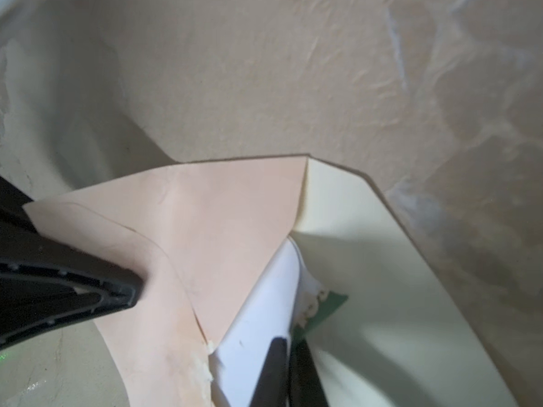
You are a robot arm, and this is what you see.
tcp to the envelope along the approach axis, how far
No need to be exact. 4 centimeters
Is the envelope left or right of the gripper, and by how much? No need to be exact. Left 4 centimeters
